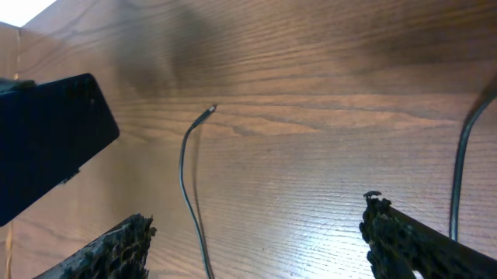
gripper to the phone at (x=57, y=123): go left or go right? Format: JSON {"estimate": "left"}
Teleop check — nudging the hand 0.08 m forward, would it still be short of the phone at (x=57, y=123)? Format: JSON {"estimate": true}
